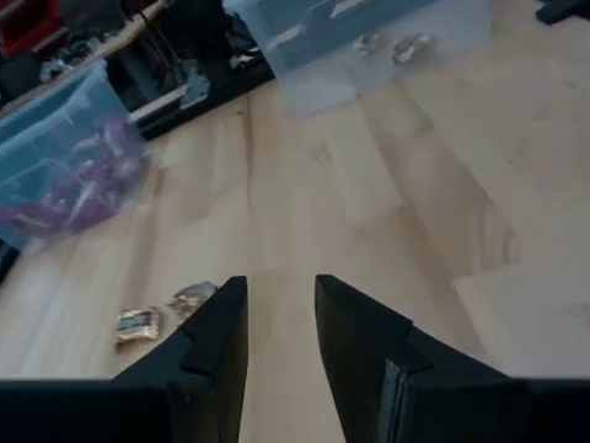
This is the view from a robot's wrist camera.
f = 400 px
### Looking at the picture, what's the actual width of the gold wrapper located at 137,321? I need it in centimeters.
approximately 2.6cm

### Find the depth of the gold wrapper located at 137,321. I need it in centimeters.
approximately 34.2cm

